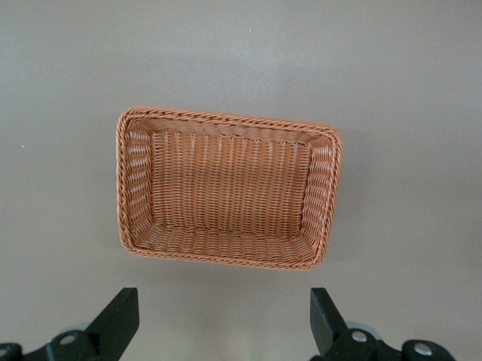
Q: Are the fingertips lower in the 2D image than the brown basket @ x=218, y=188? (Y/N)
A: Y.
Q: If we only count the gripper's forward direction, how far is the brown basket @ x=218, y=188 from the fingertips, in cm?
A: Something like 35.7 cm.
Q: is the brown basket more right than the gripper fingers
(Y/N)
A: N
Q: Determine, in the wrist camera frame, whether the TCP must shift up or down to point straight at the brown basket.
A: Nudge it up.
